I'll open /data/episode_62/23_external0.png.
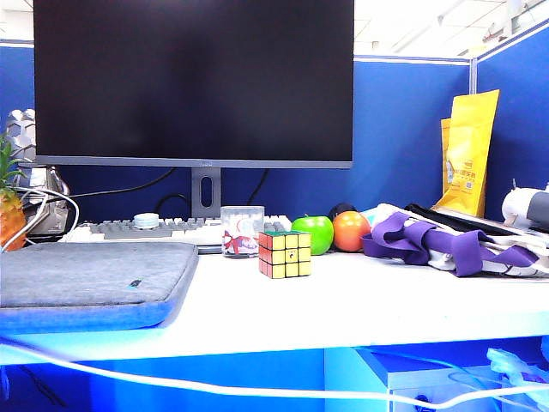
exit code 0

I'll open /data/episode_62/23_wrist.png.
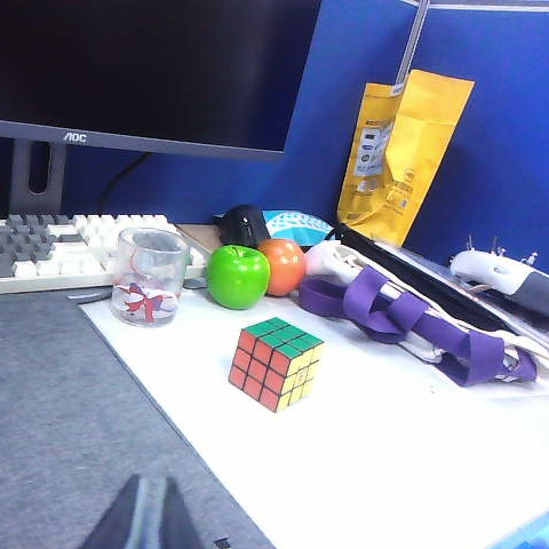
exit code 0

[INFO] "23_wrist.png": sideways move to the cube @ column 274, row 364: 0.068 metres right
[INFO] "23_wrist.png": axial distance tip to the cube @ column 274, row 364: 0.290 metres
